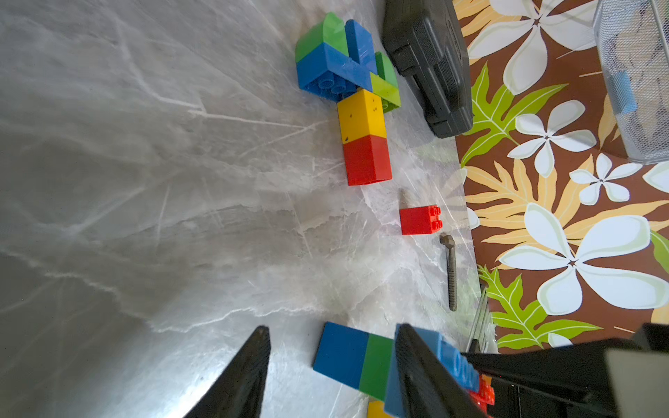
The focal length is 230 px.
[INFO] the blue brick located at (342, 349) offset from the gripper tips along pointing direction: 4.2 centimetres
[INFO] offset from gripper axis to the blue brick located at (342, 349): right by 0.7 centimetres, then down by 6.9 centimetres
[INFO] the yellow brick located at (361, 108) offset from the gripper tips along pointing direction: 16.4 centimetres
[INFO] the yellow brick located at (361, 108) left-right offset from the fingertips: right by 2.6 centimetres
